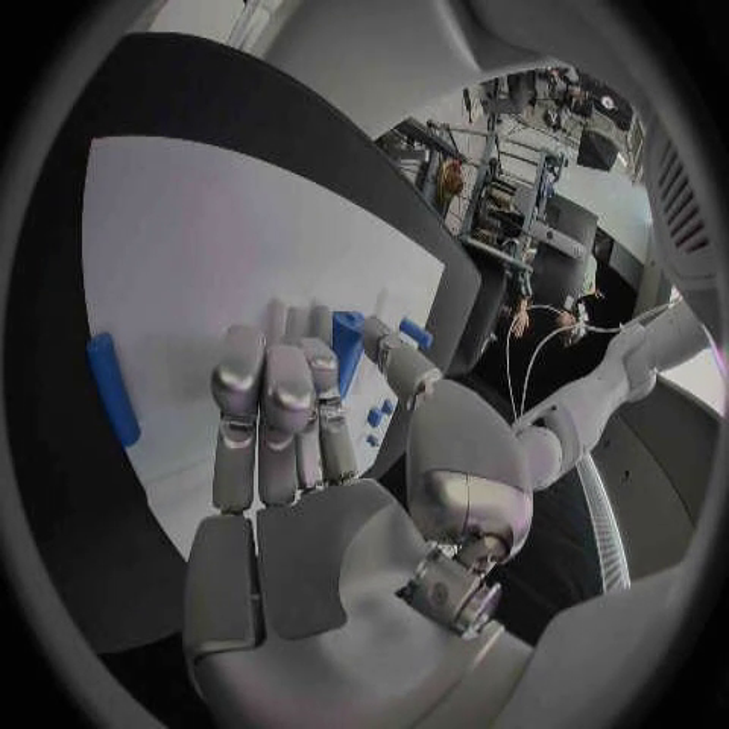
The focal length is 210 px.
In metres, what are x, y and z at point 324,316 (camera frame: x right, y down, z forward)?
(-0.027, -0.030, 0.157)

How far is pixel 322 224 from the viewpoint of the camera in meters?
0.121

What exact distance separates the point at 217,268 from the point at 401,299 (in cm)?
19.4

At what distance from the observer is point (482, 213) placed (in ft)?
3.073

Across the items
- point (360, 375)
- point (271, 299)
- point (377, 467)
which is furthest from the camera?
point (377, 467)

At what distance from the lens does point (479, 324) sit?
4.073 feet

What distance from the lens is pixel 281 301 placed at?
0.124 meters

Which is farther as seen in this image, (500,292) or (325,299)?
(500,292)

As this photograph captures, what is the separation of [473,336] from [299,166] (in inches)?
56.70

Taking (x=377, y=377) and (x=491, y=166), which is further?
(x=491, y=166)

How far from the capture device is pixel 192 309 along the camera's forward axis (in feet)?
0.277

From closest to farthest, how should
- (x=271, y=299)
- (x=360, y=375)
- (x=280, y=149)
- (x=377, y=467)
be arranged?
1. (x=280, y=149)
2. (x=271, y=299)
3. (x=360, y=375)
4. (x=377, y=467)

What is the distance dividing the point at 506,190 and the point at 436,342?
3.830 ft

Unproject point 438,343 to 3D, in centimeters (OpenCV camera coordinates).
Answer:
(18.2, -3.6, 44.6)

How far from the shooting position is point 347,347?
0.150 meters

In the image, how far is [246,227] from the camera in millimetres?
89

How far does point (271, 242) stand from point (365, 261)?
0.277 ft

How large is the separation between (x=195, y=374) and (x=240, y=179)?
0.091 meters

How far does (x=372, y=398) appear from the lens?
0.944ft

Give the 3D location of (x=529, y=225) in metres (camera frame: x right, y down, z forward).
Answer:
(0.942, -0.613, 0.793)

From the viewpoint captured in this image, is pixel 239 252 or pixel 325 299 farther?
pixel 325 299

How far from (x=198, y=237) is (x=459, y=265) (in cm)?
40.4

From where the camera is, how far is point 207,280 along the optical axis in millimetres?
85
